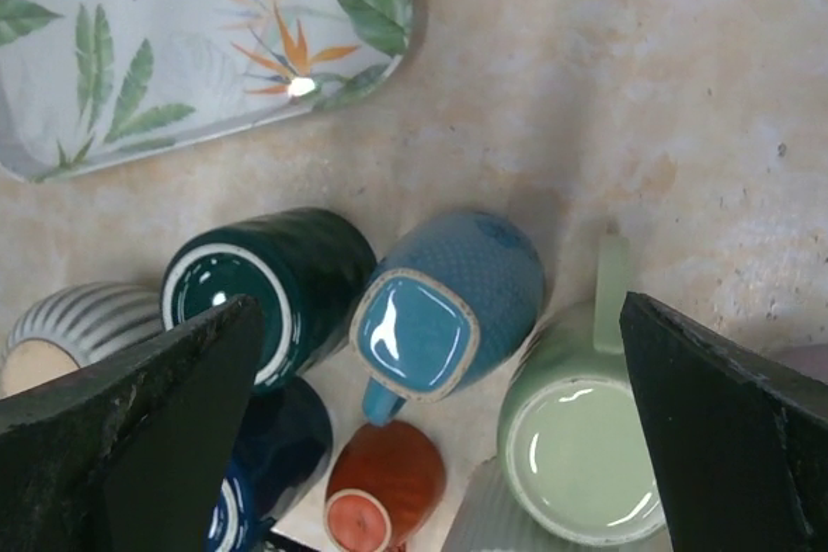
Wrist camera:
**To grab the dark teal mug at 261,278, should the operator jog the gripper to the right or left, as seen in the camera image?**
Left

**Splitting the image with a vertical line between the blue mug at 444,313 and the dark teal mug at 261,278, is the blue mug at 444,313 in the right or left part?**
Right

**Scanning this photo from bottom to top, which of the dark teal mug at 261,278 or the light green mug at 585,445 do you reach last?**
The dark teal mug

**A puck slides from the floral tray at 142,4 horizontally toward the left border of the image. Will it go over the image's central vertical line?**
No

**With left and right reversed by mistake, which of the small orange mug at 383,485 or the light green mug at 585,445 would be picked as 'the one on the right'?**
The small orange mug

